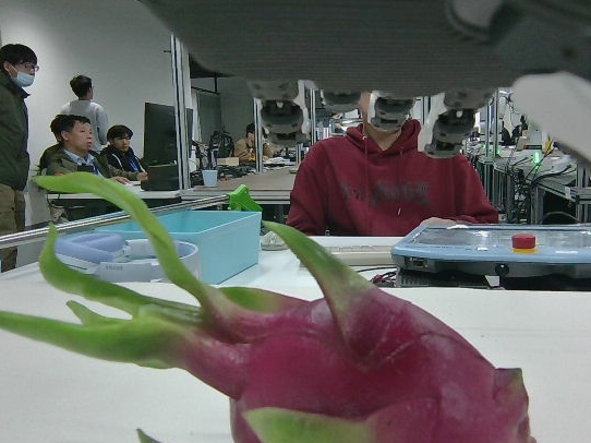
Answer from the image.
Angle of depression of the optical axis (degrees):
11
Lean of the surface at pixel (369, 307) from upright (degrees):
56
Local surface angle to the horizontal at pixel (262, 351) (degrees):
45
